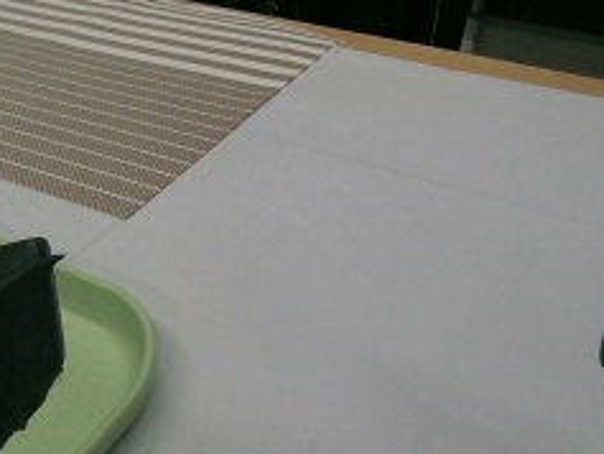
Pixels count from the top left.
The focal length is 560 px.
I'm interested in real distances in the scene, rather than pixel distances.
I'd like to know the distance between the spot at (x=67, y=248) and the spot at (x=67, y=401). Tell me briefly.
About 7.3 cm.
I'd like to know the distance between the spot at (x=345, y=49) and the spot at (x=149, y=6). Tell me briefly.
About 18.2 cm.
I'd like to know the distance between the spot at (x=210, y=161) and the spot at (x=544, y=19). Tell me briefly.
About 150.6 cm.
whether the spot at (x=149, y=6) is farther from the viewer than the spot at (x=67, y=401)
Yes.
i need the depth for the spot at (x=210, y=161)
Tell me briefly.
Somewhere near 26.9 cm.
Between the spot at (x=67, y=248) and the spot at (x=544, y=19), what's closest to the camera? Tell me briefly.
That's the spot at (x=67, y=248).
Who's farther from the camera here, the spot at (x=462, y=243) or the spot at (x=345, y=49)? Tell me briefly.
Farther: the spot at (x=345, y=49)
